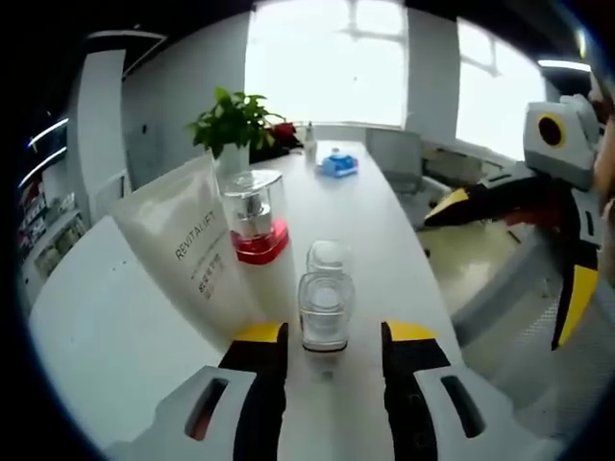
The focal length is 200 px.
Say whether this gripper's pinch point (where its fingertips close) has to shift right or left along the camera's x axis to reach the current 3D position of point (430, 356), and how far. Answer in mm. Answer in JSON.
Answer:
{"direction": "right", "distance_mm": 46}

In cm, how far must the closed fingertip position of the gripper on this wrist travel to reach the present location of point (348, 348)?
9.2

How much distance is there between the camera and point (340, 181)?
2.014ft

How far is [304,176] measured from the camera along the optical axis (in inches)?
25.82

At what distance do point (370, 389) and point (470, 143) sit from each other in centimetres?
254.6

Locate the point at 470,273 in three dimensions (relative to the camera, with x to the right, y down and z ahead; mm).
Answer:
(1121, 289, 1296)

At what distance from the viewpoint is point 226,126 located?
0.611 m

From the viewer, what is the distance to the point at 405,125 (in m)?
1.712

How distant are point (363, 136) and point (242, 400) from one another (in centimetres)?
211.5

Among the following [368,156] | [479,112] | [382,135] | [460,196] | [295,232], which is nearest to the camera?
[460,196]

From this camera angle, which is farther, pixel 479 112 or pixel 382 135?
pixel 479 112

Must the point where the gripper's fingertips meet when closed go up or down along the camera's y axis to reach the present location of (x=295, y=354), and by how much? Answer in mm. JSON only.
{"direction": "down", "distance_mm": 68}

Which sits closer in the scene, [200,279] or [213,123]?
[200,279]

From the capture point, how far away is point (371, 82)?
5.085 ft

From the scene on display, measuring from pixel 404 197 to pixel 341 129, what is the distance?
955 mm

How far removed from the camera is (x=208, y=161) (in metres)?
0.079

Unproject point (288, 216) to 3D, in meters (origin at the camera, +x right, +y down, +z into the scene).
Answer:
(-0.081, -0.042, 0.419)

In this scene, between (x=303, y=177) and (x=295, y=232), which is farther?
(x=303, y=177)

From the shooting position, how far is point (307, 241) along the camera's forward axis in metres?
0.344

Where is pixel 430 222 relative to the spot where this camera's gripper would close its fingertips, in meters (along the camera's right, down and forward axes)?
(0.095, -0.063, 0.043)

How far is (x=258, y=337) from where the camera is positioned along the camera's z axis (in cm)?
8.9

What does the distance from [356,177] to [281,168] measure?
31.1cm

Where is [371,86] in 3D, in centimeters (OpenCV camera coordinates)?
(43.2, -147.8, 158.0)

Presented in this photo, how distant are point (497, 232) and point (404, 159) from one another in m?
1.618

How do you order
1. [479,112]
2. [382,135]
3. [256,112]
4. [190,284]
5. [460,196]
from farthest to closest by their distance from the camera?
[479,112] → [382,135] → [256,112] → [460,196] → [190,284]

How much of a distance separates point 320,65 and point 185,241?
219.2cm

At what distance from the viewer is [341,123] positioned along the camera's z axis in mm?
1788
